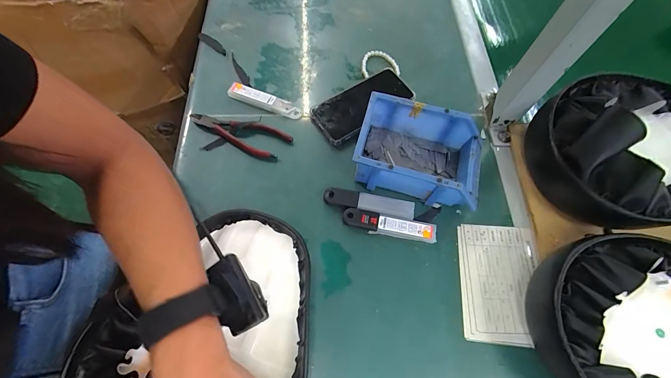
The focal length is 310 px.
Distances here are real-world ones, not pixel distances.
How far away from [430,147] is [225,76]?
14.60 inches

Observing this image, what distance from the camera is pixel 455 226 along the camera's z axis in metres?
0.449

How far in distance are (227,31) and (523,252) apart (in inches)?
24.79

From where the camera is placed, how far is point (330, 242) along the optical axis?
1.414 feet

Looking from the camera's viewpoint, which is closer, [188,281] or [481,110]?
[188,281]

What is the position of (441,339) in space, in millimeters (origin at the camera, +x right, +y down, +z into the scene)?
(131, 186, 384)

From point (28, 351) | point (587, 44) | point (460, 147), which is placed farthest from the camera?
point (460, 147)

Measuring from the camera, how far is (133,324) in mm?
312

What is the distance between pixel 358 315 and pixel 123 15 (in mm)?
678

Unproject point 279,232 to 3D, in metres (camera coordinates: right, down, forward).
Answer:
(-0.068, 0.053, 0.380)

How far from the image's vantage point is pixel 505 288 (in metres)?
0.414

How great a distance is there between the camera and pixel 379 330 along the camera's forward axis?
0.386 m

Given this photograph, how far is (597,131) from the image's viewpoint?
0.406 metres

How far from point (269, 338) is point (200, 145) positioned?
0.309 meters

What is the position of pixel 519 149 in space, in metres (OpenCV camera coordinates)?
(0.292, -0.063, 0.492)

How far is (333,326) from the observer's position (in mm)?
390

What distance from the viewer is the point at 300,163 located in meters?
0.479

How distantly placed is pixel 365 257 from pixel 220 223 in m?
0.195

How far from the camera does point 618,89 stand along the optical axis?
45.6 cm

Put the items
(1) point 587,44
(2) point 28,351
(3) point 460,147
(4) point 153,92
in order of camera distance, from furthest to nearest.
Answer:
(4) point 153,92
(3) point 460,147
(1) point 587,44
(2) point 28,351

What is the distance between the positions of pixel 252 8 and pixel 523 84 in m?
0.514

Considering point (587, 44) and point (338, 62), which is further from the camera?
point (338, 62)

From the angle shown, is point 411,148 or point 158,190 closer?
point 158,190
